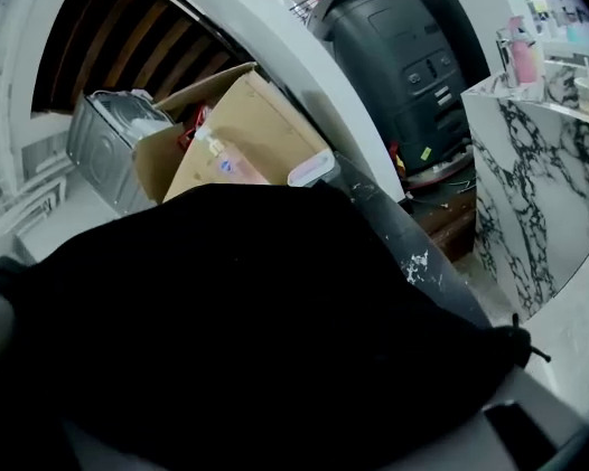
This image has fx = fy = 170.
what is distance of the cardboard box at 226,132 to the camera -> 34.2cm
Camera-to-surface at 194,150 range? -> 36.3cm
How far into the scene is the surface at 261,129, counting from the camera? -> 35.8cm
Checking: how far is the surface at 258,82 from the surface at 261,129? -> 11.1cm
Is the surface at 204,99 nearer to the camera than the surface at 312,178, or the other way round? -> the surface at 312,178
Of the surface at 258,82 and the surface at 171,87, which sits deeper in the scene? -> the surface at 171,87
